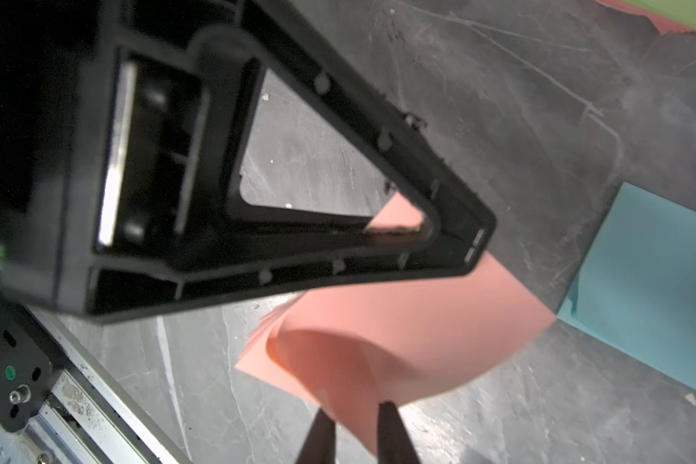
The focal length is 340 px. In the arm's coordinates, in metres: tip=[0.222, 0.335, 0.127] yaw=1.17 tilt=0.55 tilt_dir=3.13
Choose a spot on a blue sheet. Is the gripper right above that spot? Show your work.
Blue sheet: pixel (674, 280)
Where the gripper would land: (350, 423)
Offset right in the image ≈ 0.144 m
Offset up in the image ≈ 0.029 m
Image right, in the arm's axes = (cos(yaw), sin(yaw)) = (cos(1.17), sin(1.17)) = (0.390, 0.921)
Image up, in the arm's axes = (-sin(yaw), cos(yaw)) = (-0.921, 0.390)
Move = offset right * image right + offset up * image up = 0.144 * (0.390, 0.921) + 0.029 * (-0.921, 0.390) = (0.029, 0.144) m
Goal = tip + move = (0.222, 0.335) + (0.029, 0.144) = (0.251, 0.479) m
Distance to move = sqrt(0.029^2 + 0.144^2) = 0.147 m
Lined up (within 0.02 m)? 0.147 >= 0.02, so no
